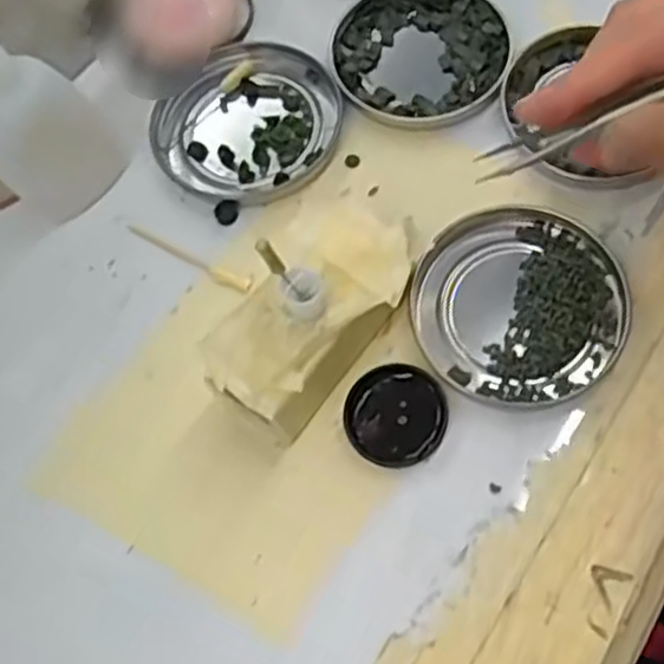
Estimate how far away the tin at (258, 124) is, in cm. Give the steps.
Endpoints: (149, 123), (343, 123)
Actual size ≈ 8.4 cm
Size in pixels = 343 − 149 = 194 px
Focal length ≈ 810 px
Depth = focal length × actual size ÷ size in pixels = 810 × 8.4 ÷ 194 = 35.1 cm
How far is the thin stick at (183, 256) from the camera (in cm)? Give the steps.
Endpoints: (128, 230), (252, 289)
Actual size ≈ 5.4 cm
Size in pixels = √((252 − 128)² + (289 − 230)²) = 137 px
Depth = focal length × actual size ÷ size in pixels = 810 × 5.4 ÷ 137 = 31.9 cm
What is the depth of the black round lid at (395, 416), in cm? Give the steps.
Endpoints: (395, 363), (395, 469)
Actual size ≈ 3.8 cm
Size in pixels = 469 − 363 = 106 px
Depth = focal length × actual size ÷ size in pixels = 810 × 3.8 ÷ 106 = 29.0 cm
